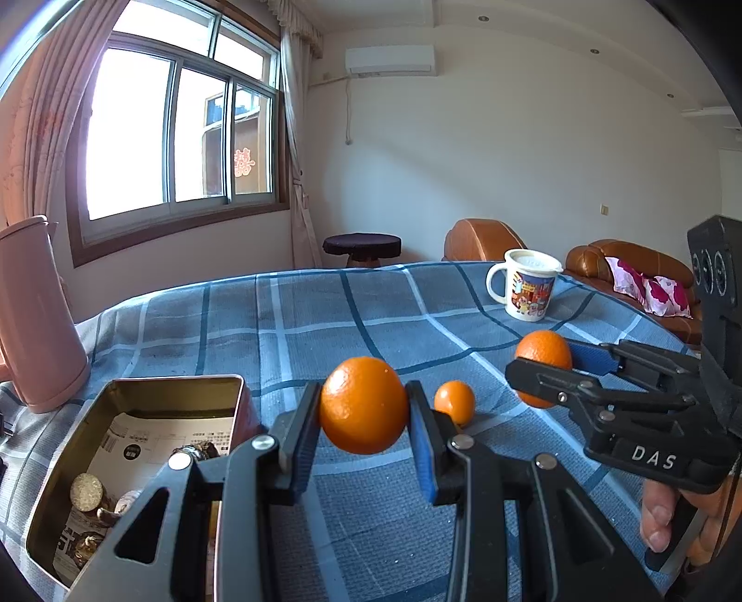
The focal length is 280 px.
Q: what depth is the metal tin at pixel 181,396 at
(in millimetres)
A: approximately 203mm
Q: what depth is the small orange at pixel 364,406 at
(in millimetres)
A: approximately 96mm
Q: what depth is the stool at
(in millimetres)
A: approximately 2006mm
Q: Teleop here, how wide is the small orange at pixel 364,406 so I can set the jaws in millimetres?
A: approximately 33mm
